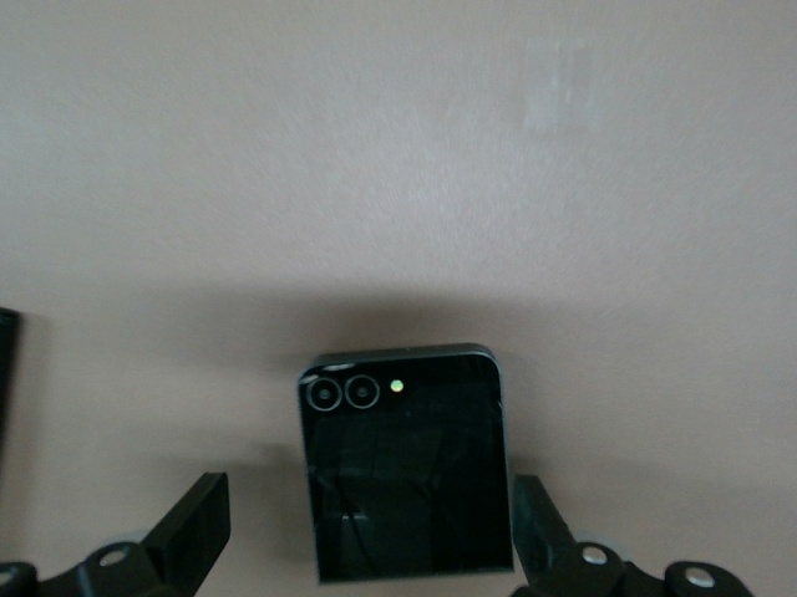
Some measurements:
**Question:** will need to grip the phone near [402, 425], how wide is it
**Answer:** 6.7 cm

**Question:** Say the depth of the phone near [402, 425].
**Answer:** 16.0 cm

